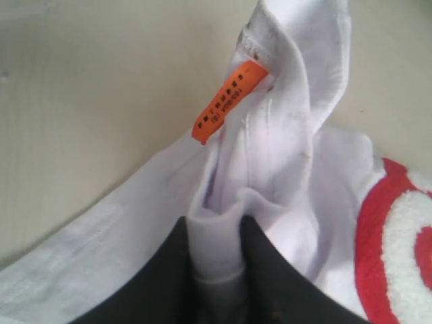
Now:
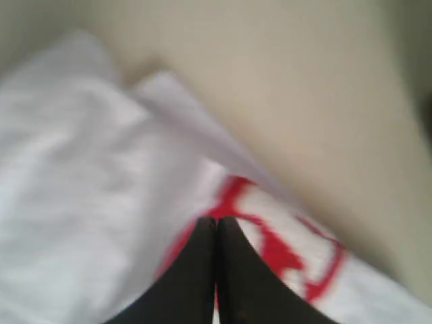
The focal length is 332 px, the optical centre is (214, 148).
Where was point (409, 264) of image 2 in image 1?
out of view
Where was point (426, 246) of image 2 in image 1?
out of view
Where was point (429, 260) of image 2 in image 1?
out of view
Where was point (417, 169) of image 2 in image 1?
out of view
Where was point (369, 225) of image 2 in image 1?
out of view
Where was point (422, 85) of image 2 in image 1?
out of view
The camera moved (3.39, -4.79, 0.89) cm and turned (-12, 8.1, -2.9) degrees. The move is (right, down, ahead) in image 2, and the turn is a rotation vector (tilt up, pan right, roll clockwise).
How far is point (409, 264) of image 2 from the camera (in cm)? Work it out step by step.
In image 1: out of view, so can't triangulate
Depth by eye: about 24.8 cm
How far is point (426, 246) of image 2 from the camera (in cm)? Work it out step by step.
In image 1: out of view, so can't triangulate
Depth by eye: about 26.2 cm
